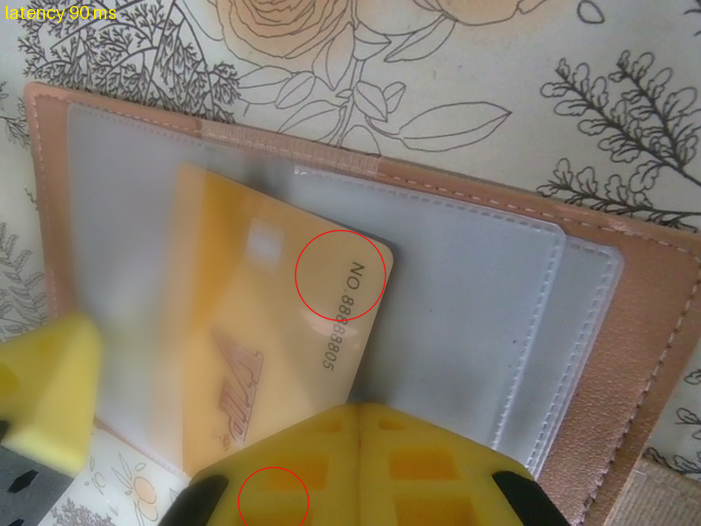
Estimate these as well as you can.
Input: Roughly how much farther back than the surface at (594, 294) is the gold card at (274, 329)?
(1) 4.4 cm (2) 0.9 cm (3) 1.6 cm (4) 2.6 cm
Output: (4) 2.6 cm
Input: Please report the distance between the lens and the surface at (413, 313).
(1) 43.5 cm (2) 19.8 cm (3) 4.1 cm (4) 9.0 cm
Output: (4) 9.0 cm
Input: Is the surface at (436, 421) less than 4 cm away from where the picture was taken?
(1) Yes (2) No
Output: (2) No
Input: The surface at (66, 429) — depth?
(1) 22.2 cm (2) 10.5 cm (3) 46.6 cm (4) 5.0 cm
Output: (2) 10.5 cm
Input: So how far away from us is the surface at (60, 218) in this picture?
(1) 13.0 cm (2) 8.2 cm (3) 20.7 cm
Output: (1) 13.0 cm
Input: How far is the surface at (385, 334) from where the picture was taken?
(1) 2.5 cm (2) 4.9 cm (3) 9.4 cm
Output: (3) 9.4 cm
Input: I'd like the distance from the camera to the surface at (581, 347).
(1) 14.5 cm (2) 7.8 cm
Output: (2) 7.8 cm
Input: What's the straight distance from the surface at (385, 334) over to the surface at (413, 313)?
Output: 0.8 cm
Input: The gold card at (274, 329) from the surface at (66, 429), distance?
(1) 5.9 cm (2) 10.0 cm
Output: (1) 5.9 cm
